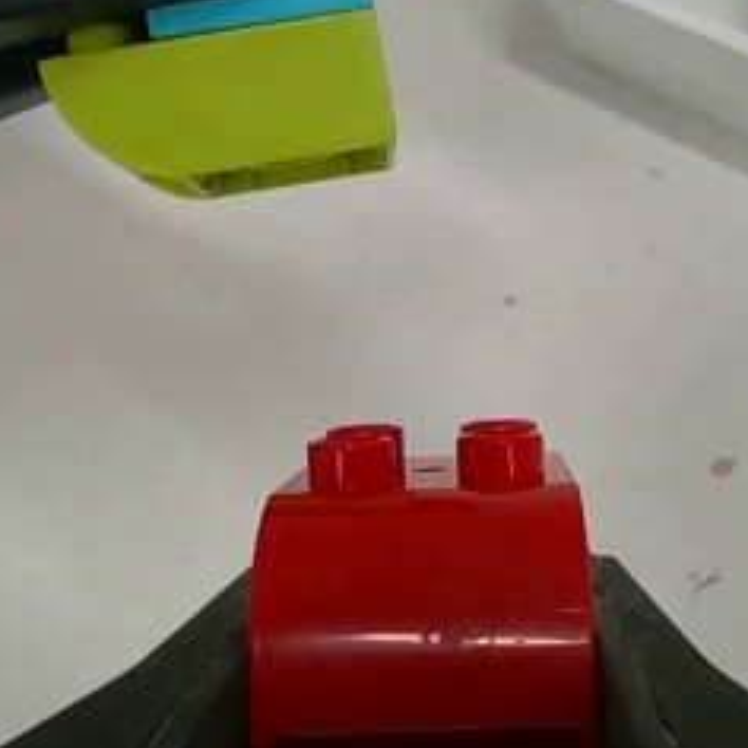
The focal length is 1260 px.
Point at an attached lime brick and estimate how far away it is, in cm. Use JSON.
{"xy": [264, 106], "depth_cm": 17.5}
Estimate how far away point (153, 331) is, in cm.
35.3
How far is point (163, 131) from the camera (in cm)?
17.5
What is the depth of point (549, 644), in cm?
11.4
